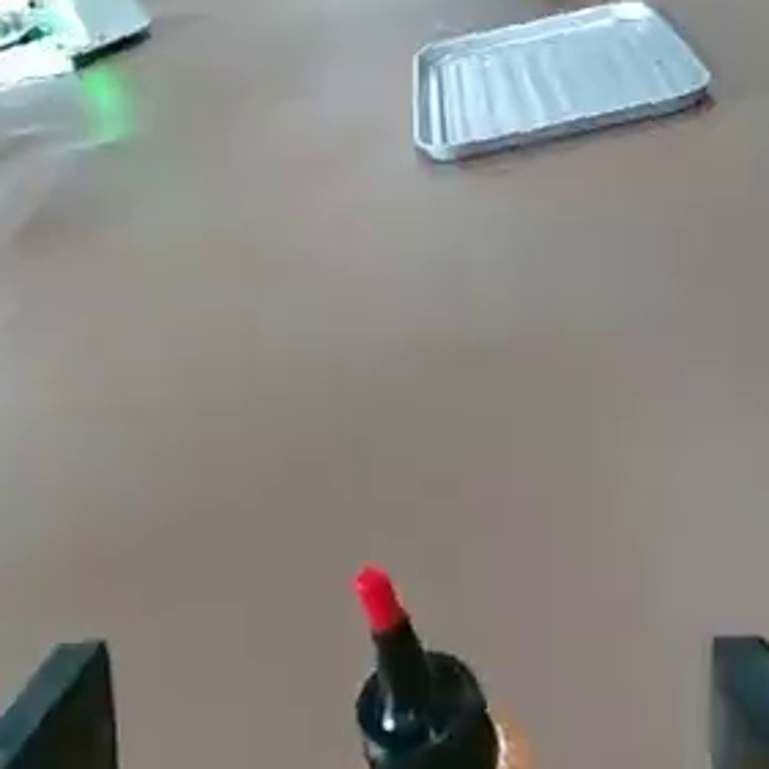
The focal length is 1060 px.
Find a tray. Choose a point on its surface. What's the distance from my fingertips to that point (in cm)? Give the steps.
Where the fingertips would meet: at (422, 647), depth ≈ 15.6 cm
Tray: at (576, 72), depth ≈ 78.4 cm
Forward = object depth - fingertip depth = 78.4 - 15.6 = 62.8 cm
Right of the fingertips ≈ 7.9 cm
Down from the fingertips ≈ -20.5 cm
Straight-line distance = sqrt(forward^2 + right^2 + down^2) = sqrt(62.8^2 + 7.9^2 + (-20.5)^2) = 66.5 cm
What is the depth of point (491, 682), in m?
0.31
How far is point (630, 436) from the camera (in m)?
0.40
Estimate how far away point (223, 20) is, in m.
1.28
